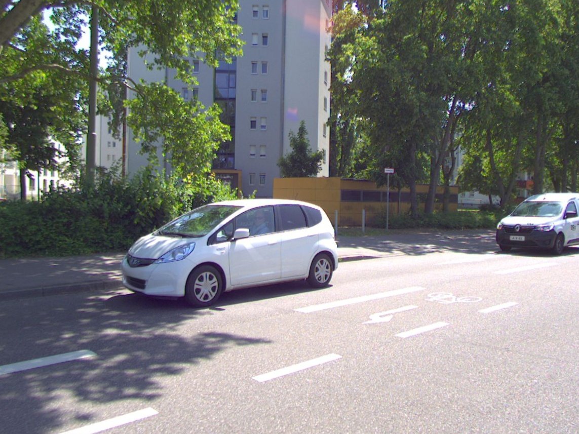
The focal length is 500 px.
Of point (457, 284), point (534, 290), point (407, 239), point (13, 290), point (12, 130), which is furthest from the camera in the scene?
point (12, 130)

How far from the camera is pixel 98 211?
12.2 m

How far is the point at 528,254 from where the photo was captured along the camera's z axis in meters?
14.6

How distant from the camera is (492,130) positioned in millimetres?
29801

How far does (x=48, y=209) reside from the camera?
1119 centimetres

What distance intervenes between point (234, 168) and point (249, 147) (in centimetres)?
370

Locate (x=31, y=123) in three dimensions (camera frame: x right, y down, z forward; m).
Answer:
(-16.55, -5.76, 31.15)

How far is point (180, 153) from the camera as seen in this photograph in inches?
782

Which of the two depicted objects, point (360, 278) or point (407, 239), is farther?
point (407, 239)

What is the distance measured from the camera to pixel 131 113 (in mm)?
17909

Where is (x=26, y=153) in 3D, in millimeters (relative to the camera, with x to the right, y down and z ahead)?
(-17583, -4094, 32567)

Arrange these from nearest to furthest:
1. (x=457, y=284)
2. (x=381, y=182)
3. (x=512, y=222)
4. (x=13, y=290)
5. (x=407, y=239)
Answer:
(x=13, y=290), (x=457, y=284), (x=512, y=222), (x=407, y=239), (x=381, y=182)

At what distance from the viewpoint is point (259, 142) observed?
48891mm

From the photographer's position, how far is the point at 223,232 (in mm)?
7486

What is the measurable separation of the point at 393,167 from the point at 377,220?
246 centimetres

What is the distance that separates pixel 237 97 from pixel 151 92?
2893 cm

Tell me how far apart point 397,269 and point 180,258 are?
5.65 meters

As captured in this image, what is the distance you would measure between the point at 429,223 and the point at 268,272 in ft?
54.8

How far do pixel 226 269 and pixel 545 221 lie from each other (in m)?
11.1

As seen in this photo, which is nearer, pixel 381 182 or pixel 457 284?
pixel 457 284

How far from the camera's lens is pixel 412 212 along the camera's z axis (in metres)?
24.0

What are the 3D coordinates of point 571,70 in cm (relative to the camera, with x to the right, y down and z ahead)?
(1567, -788, 2871)

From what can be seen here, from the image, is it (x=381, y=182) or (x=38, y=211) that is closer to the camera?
(x=38, y=211)
